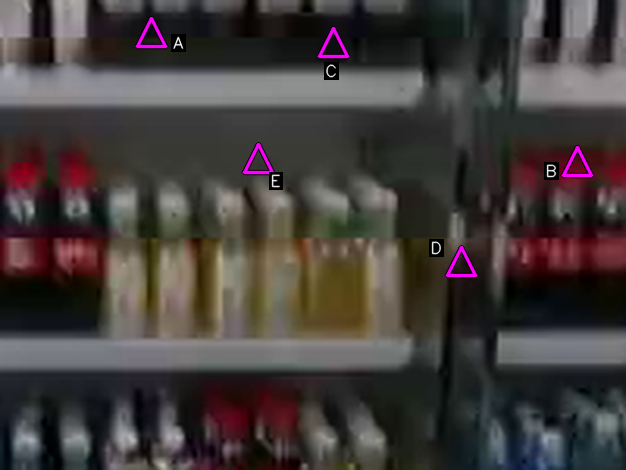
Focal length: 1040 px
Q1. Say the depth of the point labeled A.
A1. ~143 centimeters

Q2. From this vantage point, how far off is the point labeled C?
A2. ~148 centimeters

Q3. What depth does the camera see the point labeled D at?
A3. ~138 centimeters

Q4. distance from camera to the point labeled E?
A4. ~174 centimeters

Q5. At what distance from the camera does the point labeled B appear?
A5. ~157 centimeters

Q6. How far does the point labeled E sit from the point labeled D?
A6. ~48 centimeters

